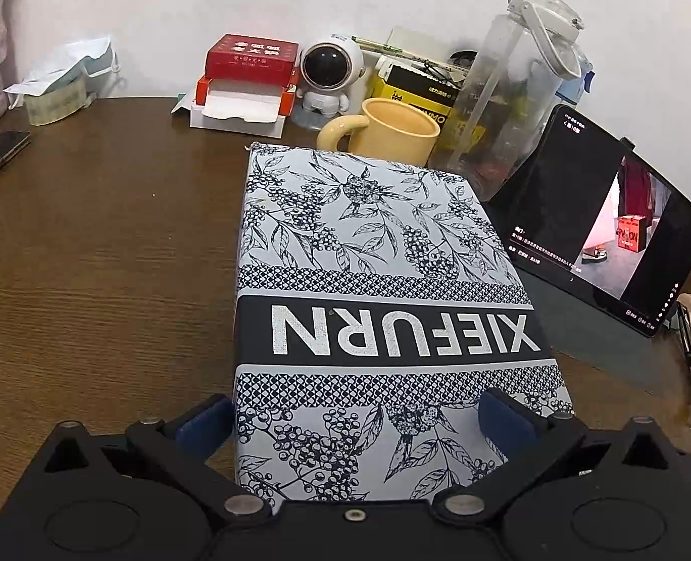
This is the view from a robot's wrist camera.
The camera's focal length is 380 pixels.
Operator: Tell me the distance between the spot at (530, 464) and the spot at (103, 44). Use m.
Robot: 0.577 metres
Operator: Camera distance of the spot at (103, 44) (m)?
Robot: 0.349 metres
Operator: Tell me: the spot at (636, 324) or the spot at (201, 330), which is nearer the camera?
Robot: the spot at (201, 330)
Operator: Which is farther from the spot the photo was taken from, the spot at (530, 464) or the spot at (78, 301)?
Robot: the spot at (78, 301)
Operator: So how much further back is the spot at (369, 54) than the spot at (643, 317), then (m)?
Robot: 0.083 metres
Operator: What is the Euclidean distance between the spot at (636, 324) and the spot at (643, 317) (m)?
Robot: 0.015 metres
